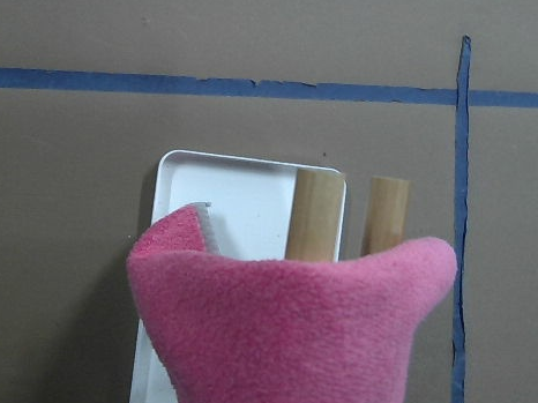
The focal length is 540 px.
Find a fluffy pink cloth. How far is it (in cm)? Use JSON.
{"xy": [279, 349], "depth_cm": 12.9}
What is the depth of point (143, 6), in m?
0.282
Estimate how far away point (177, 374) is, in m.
0.148
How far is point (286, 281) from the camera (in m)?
0.134
